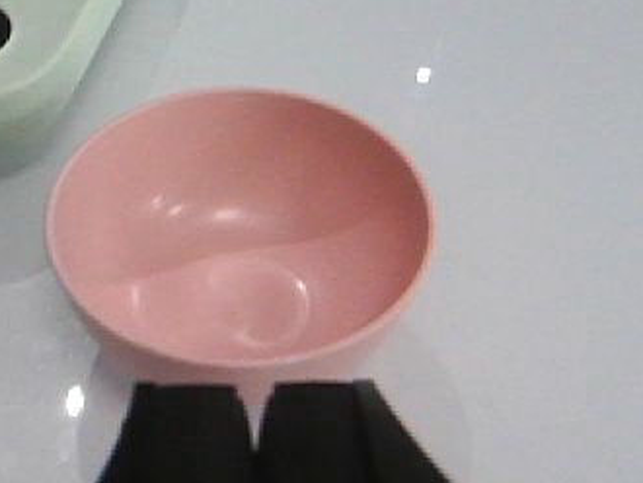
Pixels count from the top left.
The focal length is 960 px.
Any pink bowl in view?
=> Yes
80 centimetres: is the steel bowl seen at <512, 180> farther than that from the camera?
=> Not in this picture
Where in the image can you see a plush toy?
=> Can't see any plush toy
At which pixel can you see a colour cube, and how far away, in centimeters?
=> Not in this picture
